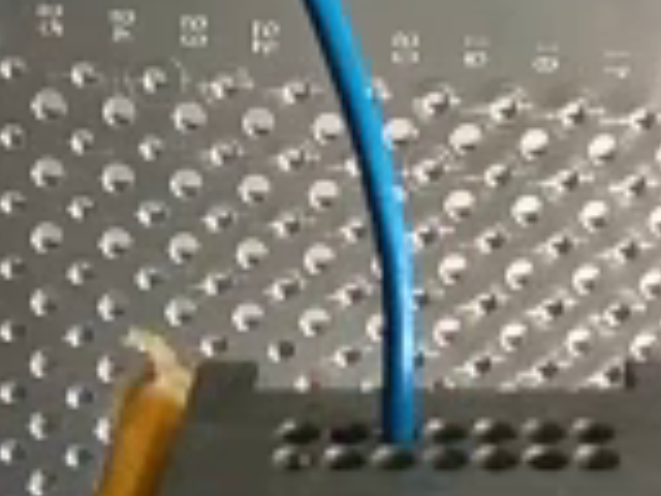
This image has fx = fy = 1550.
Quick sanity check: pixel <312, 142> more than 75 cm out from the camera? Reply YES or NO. NO
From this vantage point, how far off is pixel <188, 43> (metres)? 0.440 m
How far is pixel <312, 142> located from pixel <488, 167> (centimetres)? 5.1 cm
